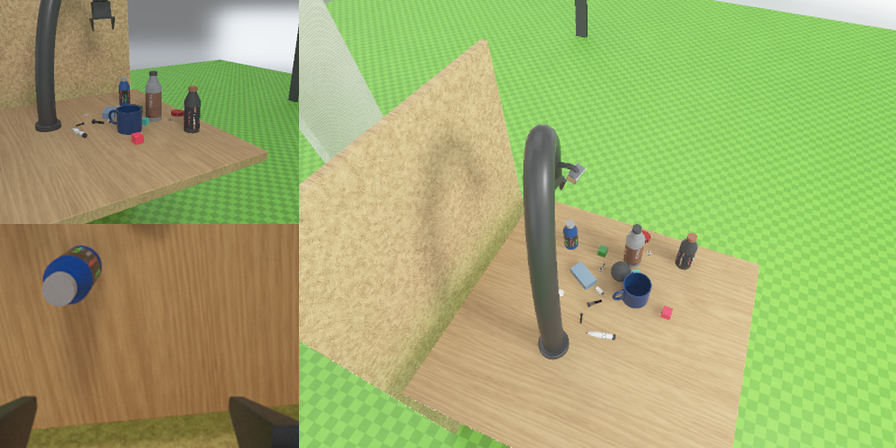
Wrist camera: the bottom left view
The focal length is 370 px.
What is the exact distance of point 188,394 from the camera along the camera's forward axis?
0.51m

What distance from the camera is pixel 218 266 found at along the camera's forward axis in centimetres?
44.7

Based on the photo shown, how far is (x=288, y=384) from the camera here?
1.655 feet

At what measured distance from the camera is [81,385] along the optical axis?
508 mm

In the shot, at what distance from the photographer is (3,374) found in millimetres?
503

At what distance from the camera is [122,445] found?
61.0cm

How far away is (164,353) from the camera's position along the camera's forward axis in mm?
490

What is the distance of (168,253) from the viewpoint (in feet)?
1.45
